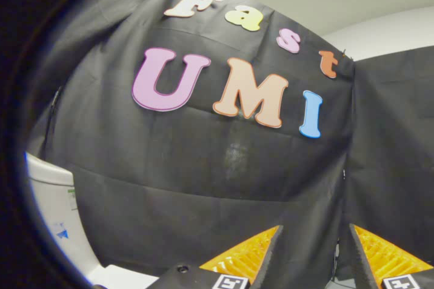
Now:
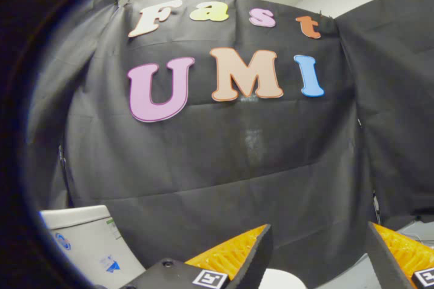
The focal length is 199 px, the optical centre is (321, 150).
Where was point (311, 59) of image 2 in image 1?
[319, 98]
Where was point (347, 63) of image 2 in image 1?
[352, 111]
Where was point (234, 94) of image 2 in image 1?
[234, 111]
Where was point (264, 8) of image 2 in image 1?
[294, 31]
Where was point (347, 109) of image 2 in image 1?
[336, 157]
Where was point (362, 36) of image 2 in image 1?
[375, 88]
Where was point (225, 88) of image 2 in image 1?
[228, 102]
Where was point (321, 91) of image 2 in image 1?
[318, 133]
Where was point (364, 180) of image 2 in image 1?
[330, 229]
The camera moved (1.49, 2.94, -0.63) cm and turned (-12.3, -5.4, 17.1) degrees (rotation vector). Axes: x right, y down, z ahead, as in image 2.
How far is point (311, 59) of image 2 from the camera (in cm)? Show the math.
Match in image 1: (319, 98)
Lens distortion: too large to triangulate
Depth by eye ≈ 101.9 cm
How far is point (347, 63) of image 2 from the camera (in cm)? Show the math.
Match in image 1: (352, 111)
Lens distortion: too large to triangulate
Depth by eye ≈ 123.6 cm
